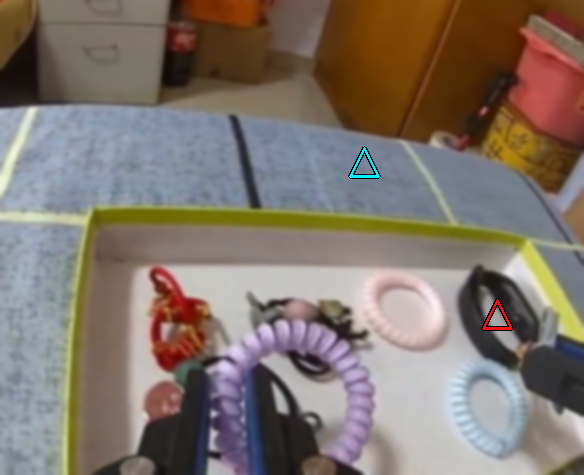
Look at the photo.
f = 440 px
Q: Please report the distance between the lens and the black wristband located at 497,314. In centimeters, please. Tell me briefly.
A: Roughly 25.7 centimetres from the viewpoint.
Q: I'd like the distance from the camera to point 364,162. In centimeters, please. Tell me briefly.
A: I'd say 33.4 centimetres.
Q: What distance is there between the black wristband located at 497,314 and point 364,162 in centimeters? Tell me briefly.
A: Close to 15.0 centimetres.
